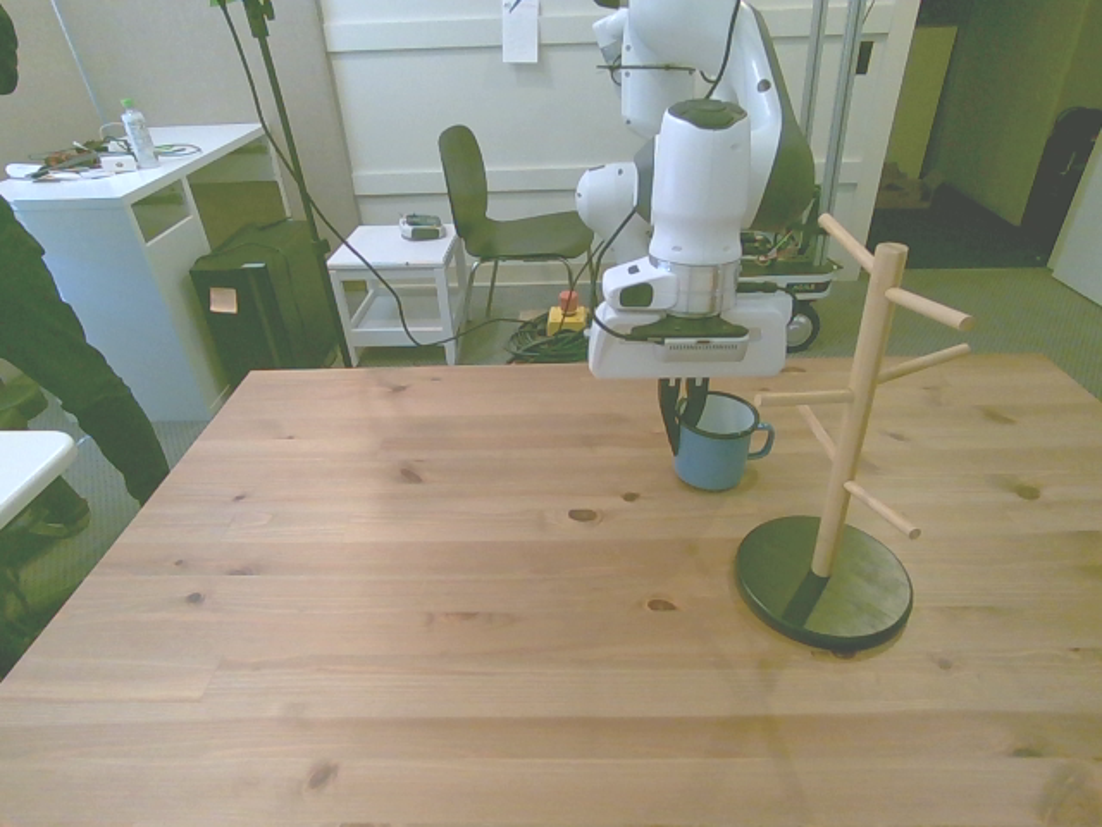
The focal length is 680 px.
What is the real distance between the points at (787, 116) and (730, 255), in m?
0.186
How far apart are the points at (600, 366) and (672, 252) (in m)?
0.134
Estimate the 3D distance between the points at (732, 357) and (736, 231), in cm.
13.0
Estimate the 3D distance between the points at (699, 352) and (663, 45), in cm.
35.7
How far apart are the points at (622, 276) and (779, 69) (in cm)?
28.1
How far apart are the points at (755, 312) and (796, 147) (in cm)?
16.3
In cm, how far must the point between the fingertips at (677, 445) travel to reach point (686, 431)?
2.7
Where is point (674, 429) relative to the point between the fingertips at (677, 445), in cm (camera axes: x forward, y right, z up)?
-2.2, -0.8, 1.8
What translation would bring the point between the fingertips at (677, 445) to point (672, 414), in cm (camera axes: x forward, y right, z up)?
-3.2, -1.1, 3.4
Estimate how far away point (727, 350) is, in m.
0.679
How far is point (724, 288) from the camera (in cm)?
62.6
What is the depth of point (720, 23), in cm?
71.0
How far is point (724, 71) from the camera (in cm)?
75.0
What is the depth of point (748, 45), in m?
0.707
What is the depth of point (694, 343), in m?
0.675
